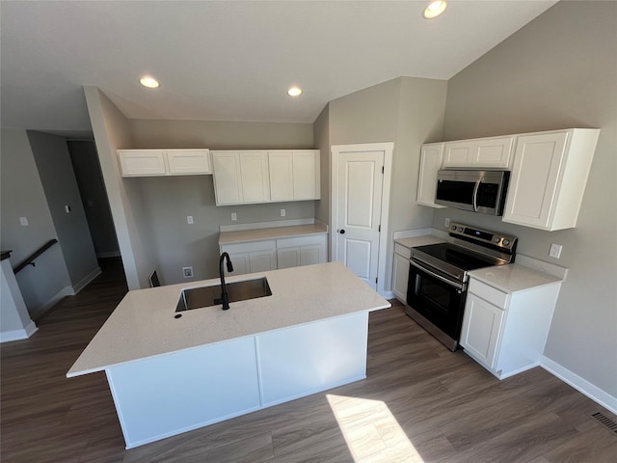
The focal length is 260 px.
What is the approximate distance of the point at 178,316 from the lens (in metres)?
1.83

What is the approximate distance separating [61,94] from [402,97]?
364 cm

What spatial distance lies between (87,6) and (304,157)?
8.34 feet

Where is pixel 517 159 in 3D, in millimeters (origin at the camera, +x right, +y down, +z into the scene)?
(1759, -605, 2154)

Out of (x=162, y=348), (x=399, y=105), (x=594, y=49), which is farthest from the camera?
(x=399, y=105)

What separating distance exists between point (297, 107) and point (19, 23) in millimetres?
2530

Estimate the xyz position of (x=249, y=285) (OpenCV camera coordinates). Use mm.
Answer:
(-553, 499, 2383)

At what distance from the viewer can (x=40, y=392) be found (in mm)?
2232

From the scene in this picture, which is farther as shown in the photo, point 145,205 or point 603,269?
point 145,205

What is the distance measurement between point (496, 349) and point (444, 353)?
0.51 meters

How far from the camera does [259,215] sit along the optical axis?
4141 mm

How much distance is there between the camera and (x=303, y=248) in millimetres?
3838

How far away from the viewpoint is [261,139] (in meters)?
3.92

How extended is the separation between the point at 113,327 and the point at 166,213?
2.36 meters

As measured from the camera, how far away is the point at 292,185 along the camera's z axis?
12.6 ft

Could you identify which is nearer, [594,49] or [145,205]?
[594,49]

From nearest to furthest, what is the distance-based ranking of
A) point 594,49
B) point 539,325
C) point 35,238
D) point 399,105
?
point 594,49, point 539,325, point 399,105, point 35,238

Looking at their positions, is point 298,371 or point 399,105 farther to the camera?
point 399,105

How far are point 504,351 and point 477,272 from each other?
0.69 meters

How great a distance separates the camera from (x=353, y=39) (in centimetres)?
226

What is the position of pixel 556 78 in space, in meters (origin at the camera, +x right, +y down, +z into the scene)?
(2.07, -1.27, 2.13)

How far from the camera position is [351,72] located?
9.05 feet

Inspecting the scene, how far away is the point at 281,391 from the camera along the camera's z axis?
205 centimetres
